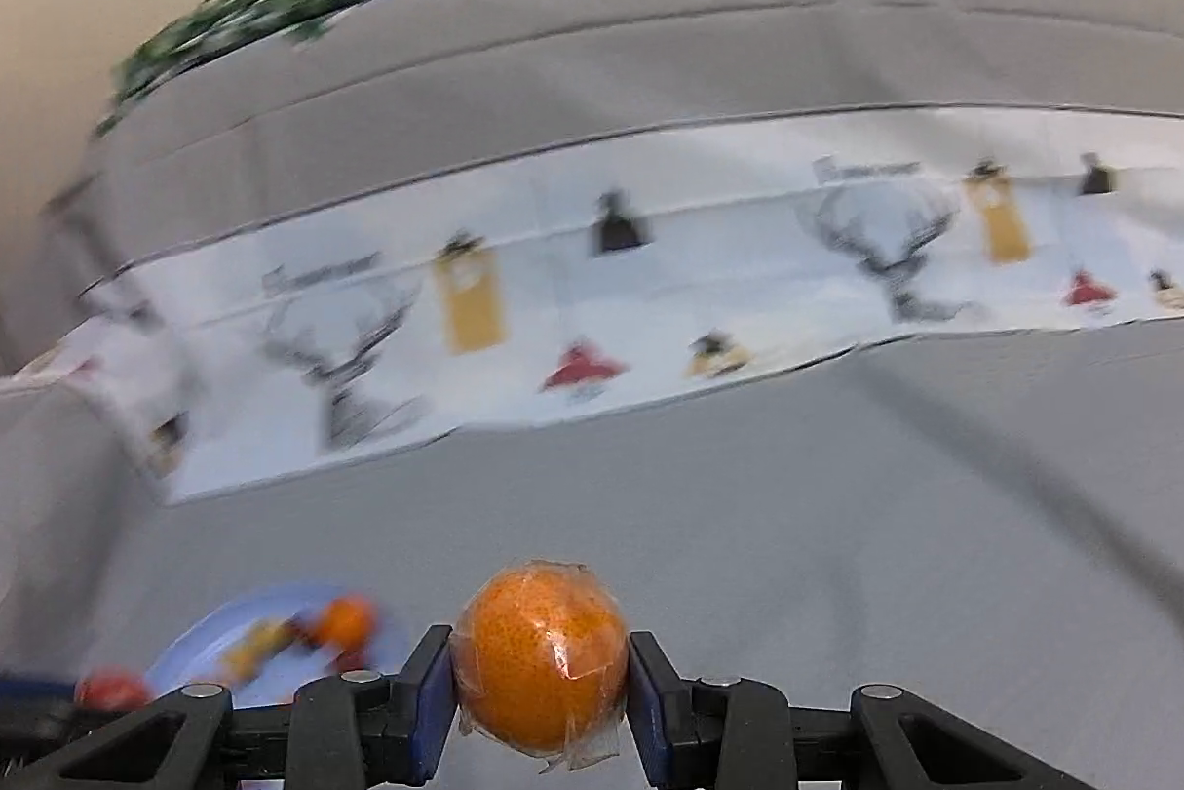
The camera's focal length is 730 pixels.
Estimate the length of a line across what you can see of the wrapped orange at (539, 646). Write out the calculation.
True size ≈ 3.7 cm
Opposite edges: (539, 560), (539, 759)
Size in the image = 759 − 560 = 199 px
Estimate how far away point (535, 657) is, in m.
0.122
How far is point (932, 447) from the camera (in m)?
0.518
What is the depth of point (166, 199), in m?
0.705
